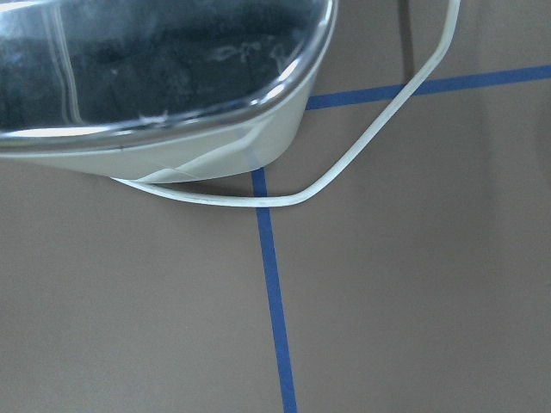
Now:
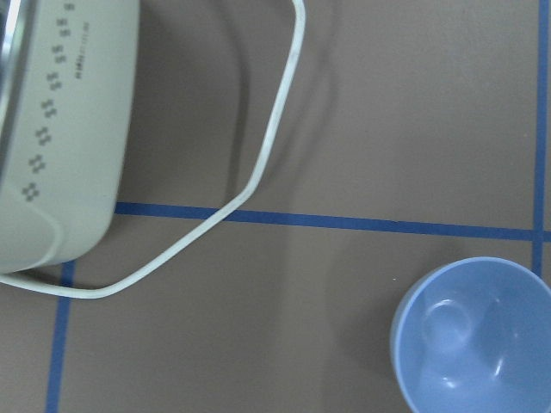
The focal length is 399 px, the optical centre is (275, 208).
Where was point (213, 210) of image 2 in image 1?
[398, 86]
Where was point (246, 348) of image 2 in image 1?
[463, 227]
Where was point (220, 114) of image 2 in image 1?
out of view
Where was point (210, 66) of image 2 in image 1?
out of view
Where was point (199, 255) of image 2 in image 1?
[392, 138]
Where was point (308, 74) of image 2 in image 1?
out of view
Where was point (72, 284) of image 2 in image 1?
[267, 194]
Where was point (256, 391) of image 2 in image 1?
[483, 270]
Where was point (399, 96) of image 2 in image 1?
out of view
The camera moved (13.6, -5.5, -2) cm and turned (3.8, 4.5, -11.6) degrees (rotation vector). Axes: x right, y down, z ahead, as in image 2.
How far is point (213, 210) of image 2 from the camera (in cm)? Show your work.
In image 1: (398, 86)
Lens distortion: small
Without the rotation = (398, 86) rotated by (-3.8, -4.5, 11.6) degrees = (381, 140)
Parallax in x = 381 - 213 = 168 px
Pixels from centre = 381 - 275 = 106 px
Depth = (focal length · move right - pixels from centre · move ahead) / parallax = (399 · 13.6 - 106 · (-2)) / 168 = (5426.4 - (-212)) / 168 = 5638.4 / 168 = 33.6 cm
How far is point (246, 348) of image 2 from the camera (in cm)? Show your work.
In image 1: (463, 227)
Lens distortion: small
Without the rotation = (463, 227) rotated by (-3.8, -4.5, 11.6) degrees = (418, 286)
Parallax in x = 418 - 246 = 172 px
Pixels from centre = 418 - 275 = 143 px
Depth = (focal length · move right - pixels from centre · move ahead) / parallax = (399 · 13.6 - 143 · (-2)) / 172 = (5426.4 - (-286)) / 172 = 5712.4 / 172 = 33.2 cm
